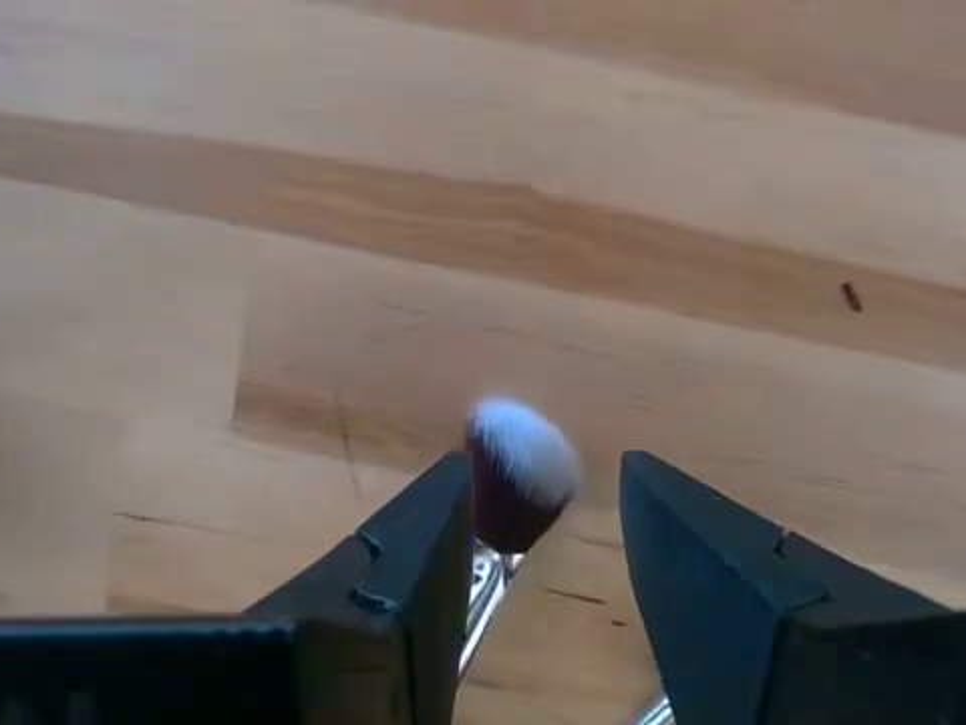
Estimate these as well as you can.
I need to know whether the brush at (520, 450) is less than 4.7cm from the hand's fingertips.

Yes.

